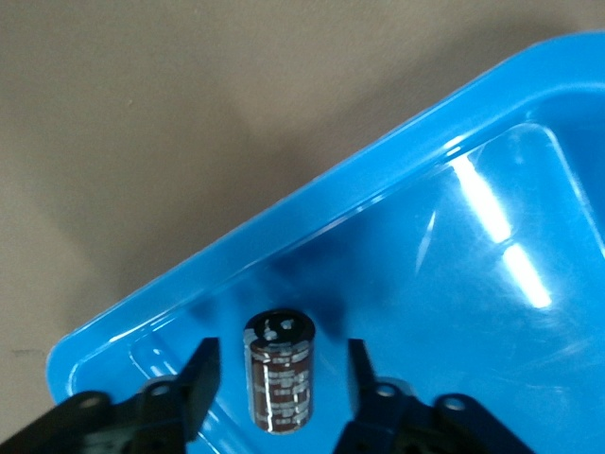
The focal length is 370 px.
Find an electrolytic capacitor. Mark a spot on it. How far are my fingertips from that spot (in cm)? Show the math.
Where the fingertips would meet: at (282, 369), depth ≈ 16.4 cm
Electrolytic capacitor: at (280, 372), depth ≈ 14.4 cm
Forward = object depth - fingertip depth = 14.4 - 16.4 = -2.0 cm
Right of the fingertips ≈ 0.0 cm
Down from the fingertips ≈ -0.7 cm
Straight-line distance = √(forward² + right² + down²) = √((-2.0)² + 0.0² + (-0.7)²) = 2.1 cm
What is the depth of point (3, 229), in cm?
17.3
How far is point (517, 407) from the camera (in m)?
0.164
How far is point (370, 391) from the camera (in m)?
0.117
